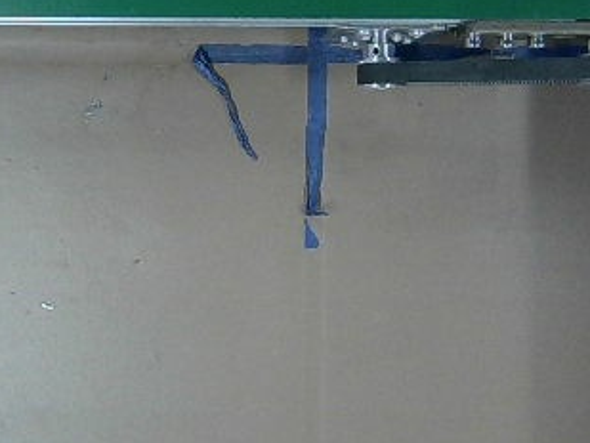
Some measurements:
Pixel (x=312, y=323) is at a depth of 19 in.
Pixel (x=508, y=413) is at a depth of 19 in.
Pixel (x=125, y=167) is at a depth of 18 in.
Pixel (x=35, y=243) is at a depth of 18 in.
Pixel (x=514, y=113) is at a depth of 19 in.
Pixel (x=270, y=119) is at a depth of 18 in.
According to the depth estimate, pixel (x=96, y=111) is 18 in from the camera.
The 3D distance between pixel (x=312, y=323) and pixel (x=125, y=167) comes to 5 in.
